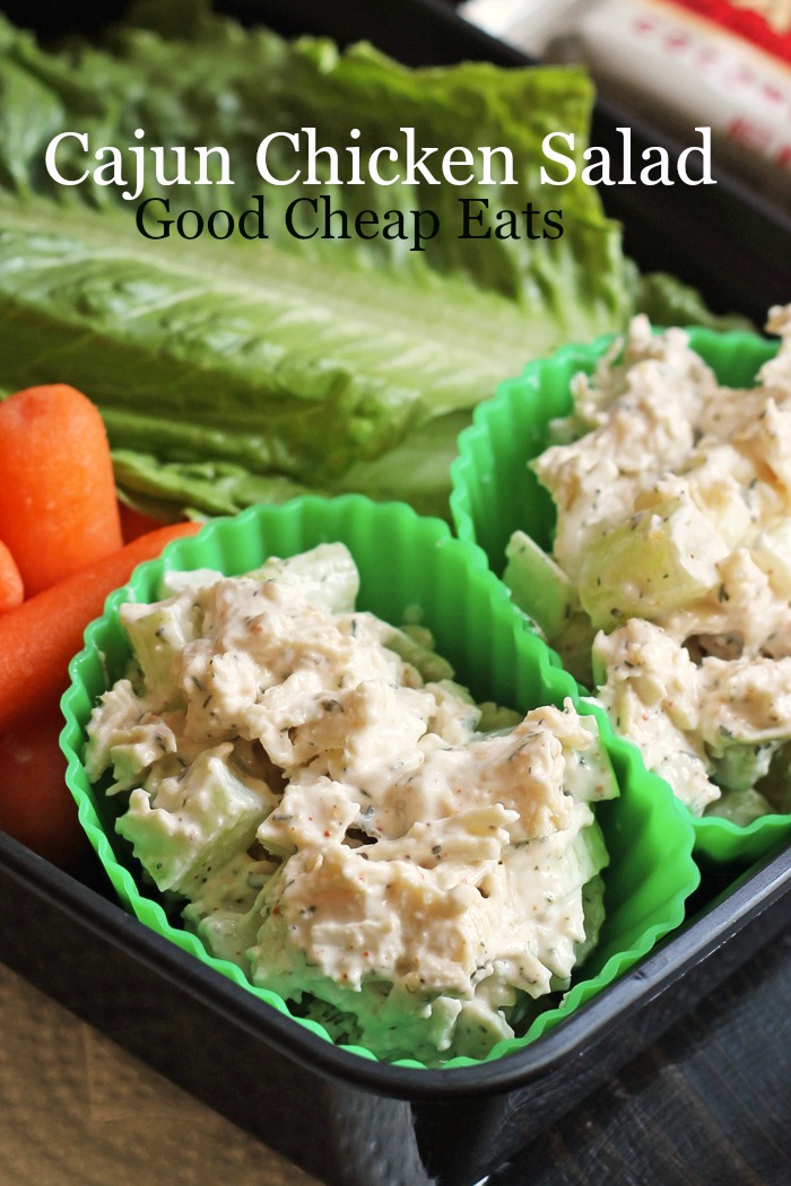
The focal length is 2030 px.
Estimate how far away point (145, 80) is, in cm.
33.2
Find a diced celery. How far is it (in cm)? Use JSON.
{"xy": [194, 823], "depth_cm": 22.6}
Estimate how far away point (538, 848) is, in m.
0.226
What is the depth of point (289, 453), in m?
0.299
